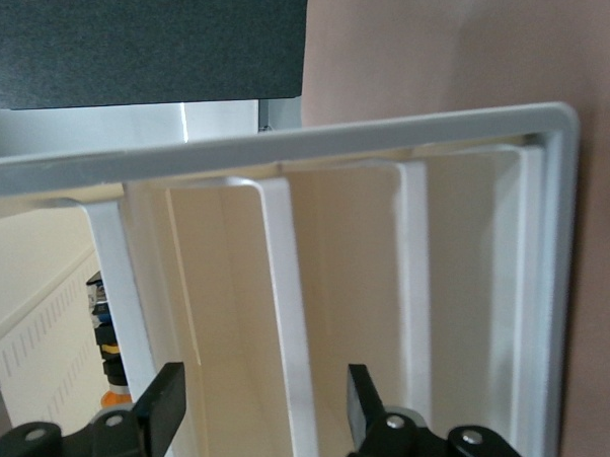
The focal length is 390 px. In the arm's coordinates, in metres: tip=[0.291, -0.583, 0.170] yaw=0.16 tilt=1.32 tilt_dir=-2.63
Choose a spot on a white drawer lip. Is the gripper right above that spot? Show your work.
White drawer lip: at (284, 332)
Going straight down, the gripper lands at: (309, 383)
Error right in the picture ~ -0.011 m
Error up in the picture ~ 0.021 m
Picture right, in the arm's axes = (cos(yaw), sin(yaw)) = (cos(0.16), sin(0.16)) = (0.987, 0.159)
Picture up, in the arm's axes = (-sin(yaw), cos(yaw)) = (-0.159, 0.987)
Move = error right * picture right + error up * picture up = -0.011 * (0.987, 0.159) + 0.021 * (-0.159, 0.987) = (-0.014, 0.019) m
Target = tip + move = (0.291, -0.583) + (-0.014, 0.019) = (0.277, -0.564) m
Distance to move = sqrt((-0.014)**2 + 0.019**2) = 0.024 m
Lined up (within 0.02 m)? 0.024 >= 0.02, so no
